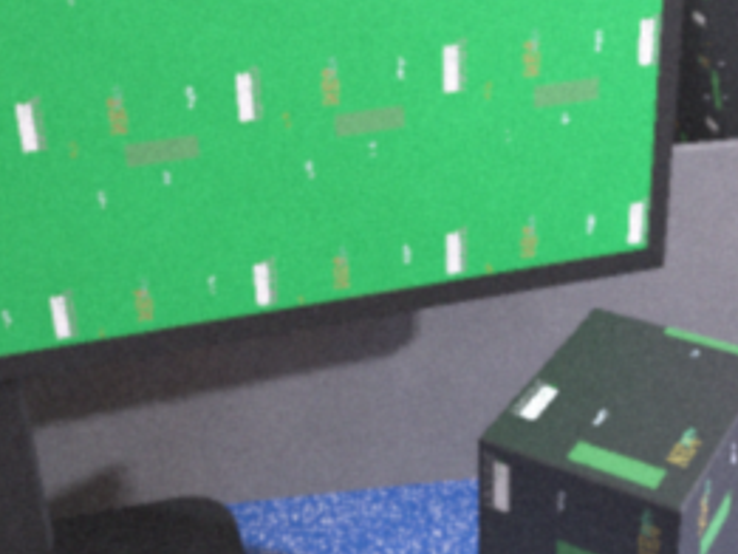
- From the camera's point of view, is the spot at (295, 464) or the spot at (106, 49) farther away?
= spot at (295, 464)
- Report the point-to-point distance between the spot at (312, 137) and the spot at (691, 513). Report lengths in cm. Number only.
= 17.5
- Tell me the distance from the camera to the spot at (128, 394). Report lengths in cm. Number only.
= 55.7
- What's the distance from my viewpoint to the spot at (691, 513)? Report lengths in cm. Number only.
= 35.9
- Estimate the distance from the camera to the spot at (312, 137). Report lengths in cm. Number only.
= 41.8
